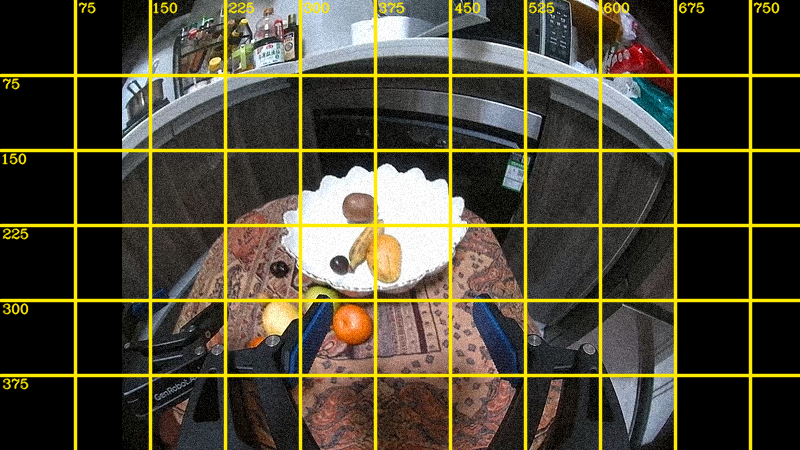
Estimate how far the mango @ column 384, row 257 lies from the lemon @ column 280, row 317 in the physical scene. 15.7 cm
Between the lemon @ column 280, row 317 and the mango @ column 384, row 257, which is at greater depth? The mango
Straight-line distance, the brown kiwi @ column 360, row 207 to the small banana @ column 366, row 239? 6.8 cm
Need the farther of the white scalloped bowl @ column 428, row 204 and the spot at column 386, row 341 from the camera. The white scalloped bowl @ column 428, row 204
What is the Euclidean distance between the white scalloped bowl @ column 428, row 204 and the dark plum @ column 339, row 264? 19.0 cm
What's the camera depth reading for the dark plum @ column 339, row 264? 29.4 cm
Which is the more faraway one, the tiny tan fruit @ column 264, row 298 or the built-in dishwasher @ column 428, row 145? The built-in dishwasher
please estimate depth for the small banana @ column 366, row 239 32.0 cm
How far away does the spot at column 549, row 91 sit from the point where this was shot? 24.4 cm
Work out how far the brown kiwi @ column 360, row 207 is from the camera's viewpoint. 35.9 cm
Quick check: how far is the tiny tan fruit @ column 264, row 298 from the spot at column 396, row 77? 48.4 cm
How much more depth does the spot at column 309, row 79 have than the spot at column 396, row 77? 7.7 cm
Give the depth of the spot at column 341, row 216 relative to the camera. 38.9 cm
